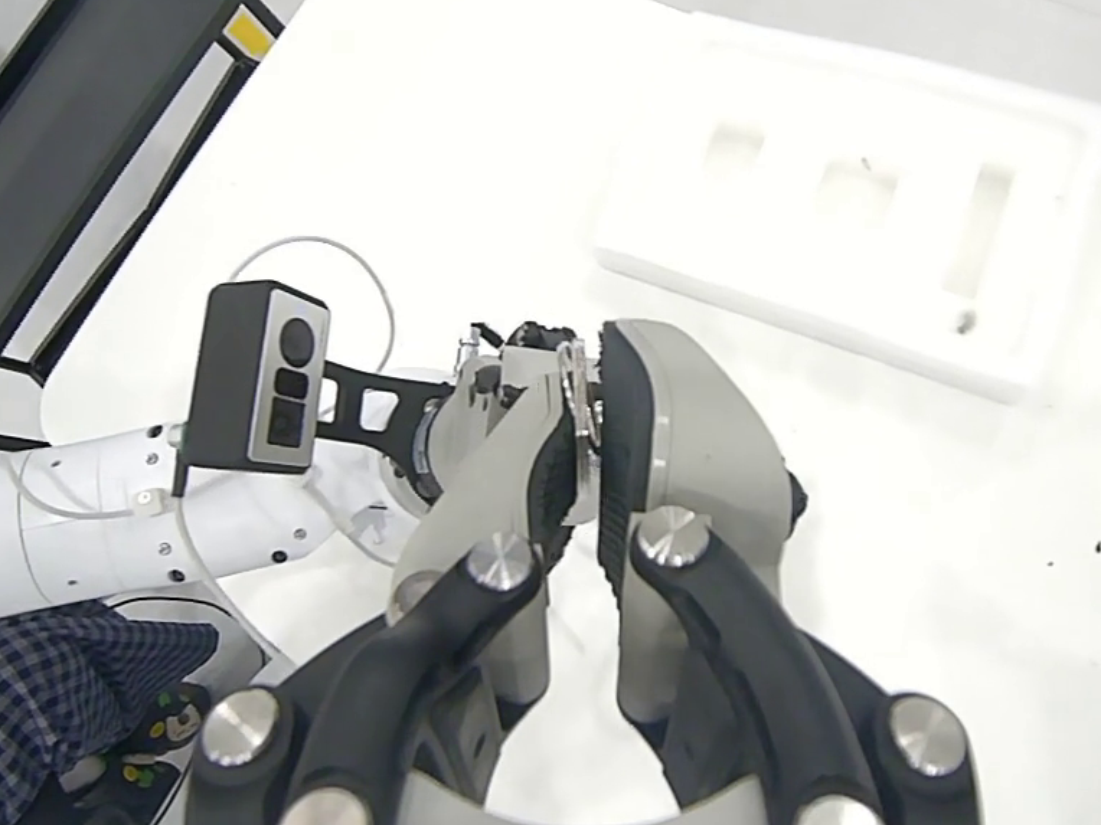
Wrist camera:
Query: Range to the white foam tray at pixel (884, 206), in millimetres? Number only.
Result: 463
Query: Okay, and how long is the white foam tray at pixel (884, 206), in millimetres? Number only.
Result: 311
